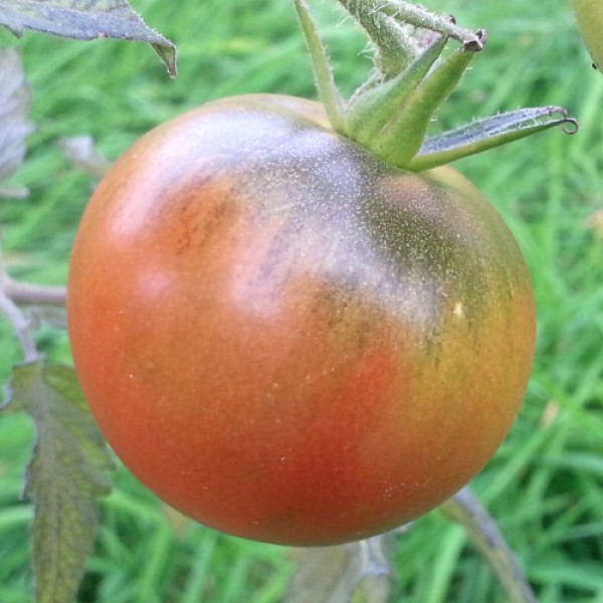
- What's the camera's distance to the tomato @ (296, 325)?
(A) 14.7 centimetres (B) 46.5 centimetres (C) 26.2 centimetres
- A
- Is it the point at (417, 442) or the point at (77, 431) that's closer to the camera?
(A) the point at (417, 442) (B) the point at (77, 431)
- A
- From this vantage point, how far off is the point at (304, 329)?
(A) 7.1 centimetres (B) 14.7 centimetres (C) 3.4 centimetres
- B
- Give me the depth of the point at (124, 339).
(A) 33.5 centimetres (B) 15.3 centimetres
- B
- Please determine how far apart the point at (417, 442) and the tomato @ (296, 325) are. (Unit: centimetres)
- 1.8 centimetres.
